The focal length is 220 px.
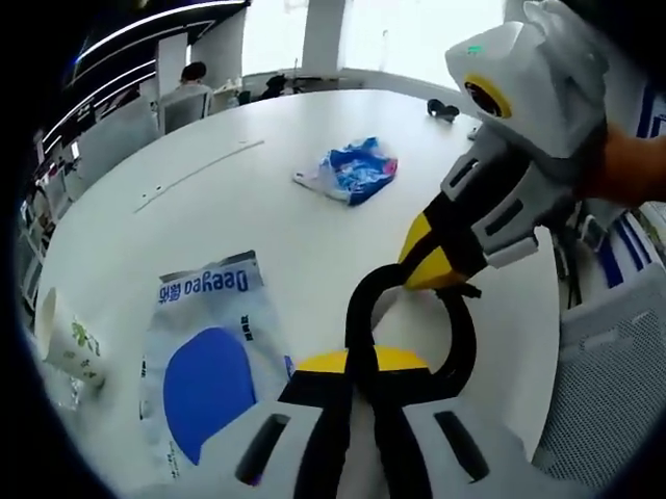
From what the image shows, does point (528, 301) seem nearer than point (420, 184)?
Yes

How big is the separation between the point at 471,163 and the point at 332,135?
1.227ft

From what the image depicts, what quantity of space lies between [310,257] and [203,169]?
0.947 ft

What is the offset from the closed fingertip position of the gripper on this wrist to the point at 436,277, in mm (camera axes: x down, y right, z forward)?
(-38, 53, 5)

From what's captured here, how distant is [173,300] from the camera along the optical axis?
128 mm

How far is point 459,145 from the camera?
0.508 m

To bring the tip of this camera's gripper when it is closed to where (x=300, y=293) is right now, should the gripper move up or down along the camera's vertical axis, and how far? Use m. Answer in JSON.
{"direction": "up", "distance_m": 0.021}

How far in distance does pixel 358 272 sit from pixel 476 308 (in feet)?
0.364

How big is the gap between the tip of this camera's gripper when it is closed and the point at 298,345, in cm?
4.0

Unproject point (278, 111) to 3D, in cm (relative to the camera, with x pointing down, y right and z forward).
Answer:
(-47.7, -25.0, 58.1)

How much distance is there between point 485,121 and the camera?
0.097 m

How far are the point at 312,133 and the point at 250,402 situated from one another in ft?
1.570

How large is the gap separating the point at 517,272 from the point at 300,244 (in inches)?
9.57

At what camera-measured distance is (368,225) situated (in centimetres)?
22.8

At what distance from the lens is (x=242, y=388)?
0.106 m

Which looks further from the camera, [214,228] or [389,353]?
[214,228]

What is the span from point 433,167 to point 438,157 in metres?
0.071

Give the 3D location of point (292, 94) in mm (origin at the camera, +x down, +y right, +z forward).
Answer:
(-1971, -744, 2066)

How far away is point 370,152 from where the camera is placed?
310mm

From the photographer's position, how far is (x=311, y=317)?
155 millimetres

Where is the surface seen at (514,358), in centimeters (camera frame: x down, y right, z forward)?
(8.8, 13.9, 13.8)

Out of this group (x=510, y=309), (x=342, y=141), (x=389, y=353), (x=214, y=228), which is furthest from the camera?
(x=342, y=141)

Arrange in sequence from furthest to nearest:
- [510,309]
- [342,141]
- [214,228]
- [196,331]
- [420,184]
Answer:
[342,141]
[420,184]
[214,228]
[510,309]
[196,331]

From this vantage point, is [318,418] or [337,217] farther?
[337,217]

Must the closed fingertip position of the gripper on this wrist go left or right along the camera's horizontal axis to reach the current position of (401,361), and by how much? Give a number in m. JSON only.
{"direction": "right", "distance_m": 0.023}

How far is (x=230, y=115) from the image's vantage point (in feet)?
1.912

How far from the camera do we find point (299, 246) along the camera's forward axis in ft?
0.653
